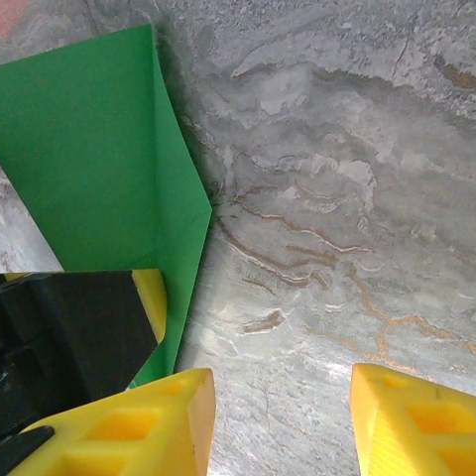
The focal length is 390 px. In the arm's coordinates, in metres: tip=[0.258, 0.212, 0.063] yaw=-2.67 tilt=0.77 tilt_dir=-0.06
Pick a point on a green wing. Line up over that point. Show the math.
Green wing: at (89, 159)
Where the gripper would land: (375, 332)
Offset right in the picture ≈ -0.126 m
Offset up in the picture ≈ 0.067 m
Picture right, in the arm's axes = (cos(yaw), sin(yaw)) = (cos(-2.67), sin(-2.67)) = (-0.891, -0.454)
Picture up, in the arm's axes = (-sin(yaw), cos(yaw)) = (0.454, -0.891)
Move = offset right · picture right + offset up · picture up = -0.126 · (-0.891, -0.454) + 0.067 · (0.454, -0.891) = (0.143, -0.002) m
Goal = tip + move = (0.258, 0.212) + (0.143, -0.002) = (0.401, 0.210) m
Length of the move = √(0.143² + (-0.002)²) = 0.143 m
Lined up before moving (within 0.02 m)? 0.143 ≥ 0.02, so no
